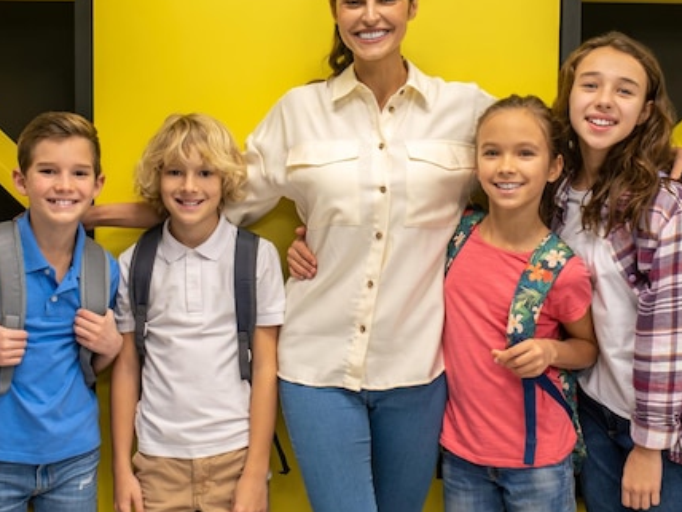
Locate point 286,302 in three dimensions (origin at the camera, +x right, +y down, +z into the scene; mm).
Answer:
(-153, 128, 2156)

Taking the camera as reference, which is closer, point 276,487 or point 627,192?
point 627,192

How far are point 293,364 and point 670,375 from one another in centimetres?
93

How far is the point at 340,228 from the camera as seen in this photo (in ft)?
6.69

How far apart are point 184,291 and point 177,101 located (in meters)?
0.60

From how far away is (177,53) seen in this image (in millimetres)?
2304

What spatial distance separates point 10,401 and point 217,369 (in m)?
0.54

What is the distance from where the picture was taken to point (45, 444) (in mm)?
2000

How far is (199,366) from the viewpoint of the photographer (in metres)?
2.11

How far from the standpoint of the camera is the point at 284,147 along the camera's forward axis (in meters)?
2.13

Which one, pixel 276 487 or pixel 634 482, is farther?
pixel 276 487

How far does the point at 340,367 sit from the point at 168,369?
48cm

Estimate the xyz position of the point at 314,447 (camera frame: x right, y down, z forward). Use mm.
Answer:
(-68, 496, 2014)

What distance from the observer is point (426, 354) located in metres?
2.01

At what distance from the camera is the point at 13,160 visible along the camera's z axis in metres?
2.39

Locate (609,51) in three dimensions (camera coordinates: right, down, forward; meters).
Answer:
(0.67, -0.51, 1.94)

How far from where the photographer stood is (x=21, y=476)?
6.65 ft

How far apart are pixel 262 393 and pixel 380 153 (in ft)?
2.37

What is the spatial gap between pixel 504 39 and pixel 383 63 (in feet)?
1.52

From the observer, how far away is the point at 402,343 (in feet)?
6.58
